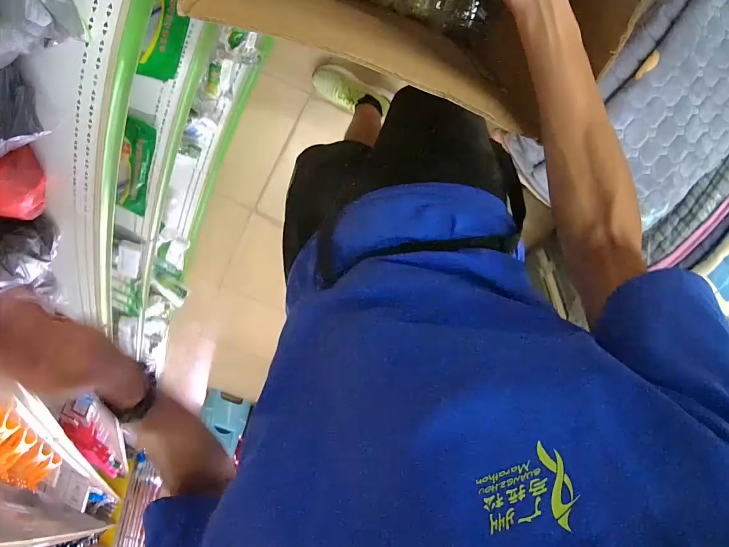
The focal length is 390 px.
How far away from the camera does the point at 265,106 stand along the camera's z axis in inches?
47.99

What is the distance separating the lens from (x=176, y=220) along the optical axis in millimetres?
1488

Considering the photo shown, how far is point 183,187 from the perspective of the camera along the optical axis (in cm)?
136.8

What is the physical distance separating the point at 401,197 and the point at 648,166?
0.750 meters

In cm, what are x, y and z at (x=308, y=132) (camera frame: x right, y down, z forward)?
(-20.2, -51.1, 133.9)

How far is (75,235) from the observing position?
0.584 metres

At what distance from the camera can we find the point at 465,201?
436 millimetres

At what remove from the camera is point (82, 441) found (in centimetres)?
165.4

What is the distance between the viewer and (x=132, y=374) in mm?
250

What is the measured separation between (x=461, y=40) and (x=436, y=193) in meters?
0.412

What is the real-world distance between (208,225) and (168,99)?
1.087 m

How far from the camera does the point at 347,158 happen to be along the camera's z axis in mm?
661

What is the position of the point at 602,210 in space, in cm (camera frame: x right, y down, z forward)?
(20.2, -5.1, 28.3)

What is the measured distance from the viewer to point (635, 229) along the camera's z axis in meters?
0.279

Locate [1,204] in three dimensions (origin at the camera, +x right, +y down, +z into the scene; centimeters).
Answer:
(-60.9, -10.7, 43.4)
